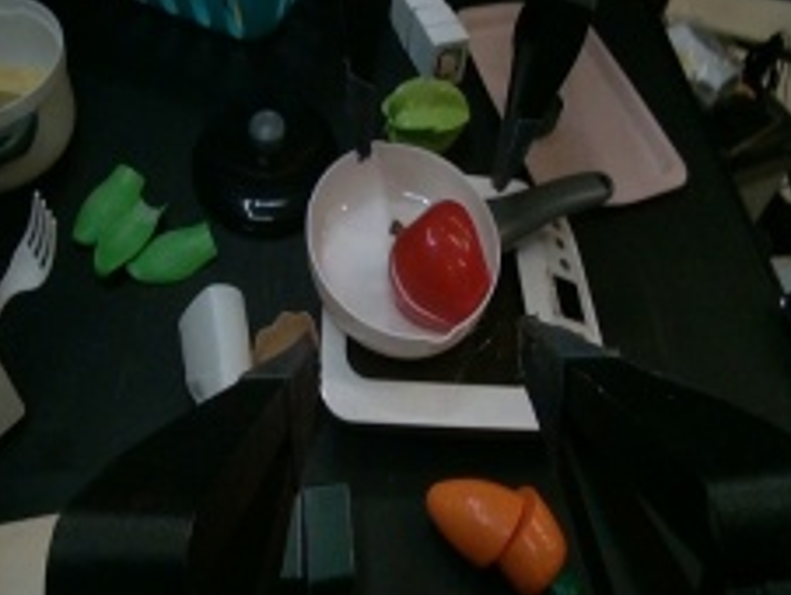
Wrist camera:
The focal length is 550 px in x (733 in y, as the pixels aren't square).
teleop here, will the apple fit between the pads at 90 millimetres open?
yes
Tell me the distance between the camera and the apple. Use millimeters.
292
